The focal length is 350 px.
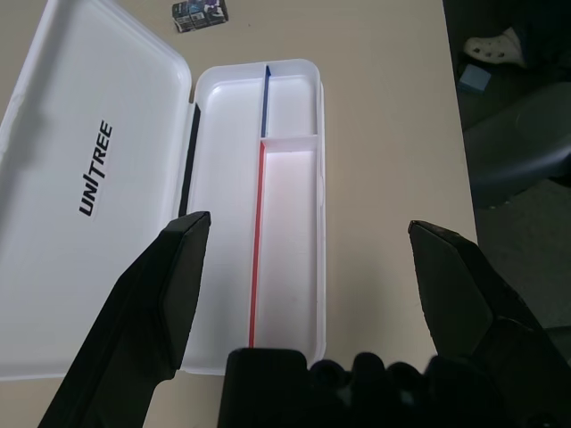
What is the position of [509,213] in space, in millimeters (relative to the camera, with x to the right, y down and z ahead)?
(569, -4, 888)

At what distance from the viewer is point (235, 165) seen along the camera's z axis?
0.227 meters

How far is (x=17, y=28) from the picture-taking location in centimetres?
32.3

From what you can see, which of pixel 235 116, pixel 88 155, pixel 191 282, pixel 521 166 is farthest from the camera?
pixel 521 166

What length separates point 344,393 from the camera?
5.9cm

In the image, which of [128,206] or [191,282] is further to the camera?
[128,206]

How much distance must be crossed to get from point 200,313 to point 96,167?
0.315 feet

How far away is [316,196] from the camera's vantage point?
8.29 inches

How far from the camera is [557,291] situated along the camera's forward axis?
0.811m

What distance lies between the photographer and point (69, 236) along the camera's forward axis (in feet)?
0.545

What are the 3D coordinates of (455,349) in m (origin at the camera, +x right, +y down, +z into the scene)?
(0.043, 0.034, 0.088)

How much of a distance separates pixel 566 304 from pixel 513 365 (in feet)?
3.141

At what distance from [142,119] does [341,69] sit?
0.137 m

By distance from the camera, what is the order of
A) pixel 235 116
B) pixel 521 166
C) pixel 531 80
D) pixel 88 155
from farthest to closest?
pixel 531 80 → pixel 521 166 → pixel 235 116 → pixel 88 155

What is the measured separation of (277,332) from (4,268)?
0.412 ft

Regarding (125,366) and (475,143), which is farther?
(475,143)

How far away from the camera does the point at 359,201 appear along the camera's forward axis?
0.209 meters

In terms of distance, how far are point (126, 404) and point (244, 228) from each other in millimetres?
142

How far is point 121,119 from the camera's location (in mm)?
201

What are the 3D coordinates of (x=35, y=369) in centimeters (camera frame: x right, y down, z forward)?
(-10.3, 6.3, 14.4)

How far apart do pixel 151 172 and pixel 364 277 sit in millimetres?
138

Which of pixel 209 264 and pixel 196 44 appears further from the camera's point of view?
pixel 196 44

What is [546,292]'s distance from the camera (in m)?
0.813
